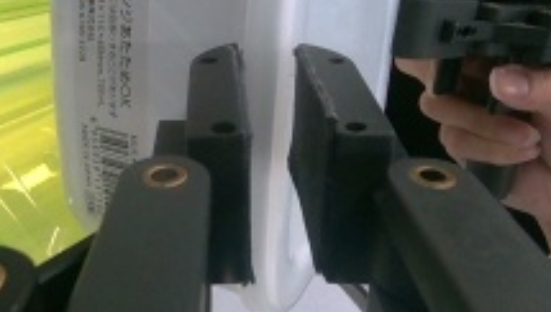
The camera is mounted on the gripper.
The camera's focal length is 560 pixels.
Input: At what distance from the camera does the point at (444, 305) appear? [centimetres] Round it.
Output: 6 centimetres
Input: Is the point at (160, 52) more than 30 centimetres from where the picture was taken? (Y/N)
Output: N
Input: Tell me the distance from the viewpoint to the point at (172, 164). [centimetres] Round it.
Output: 8 centimetres
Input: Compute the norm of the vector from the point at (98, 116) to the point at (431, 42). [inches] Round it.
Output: 5 inches
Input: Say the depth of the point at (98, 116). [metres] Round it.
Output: 0.15 metres
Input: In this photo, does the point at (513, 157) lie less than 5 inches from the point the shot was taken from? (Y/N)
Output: N
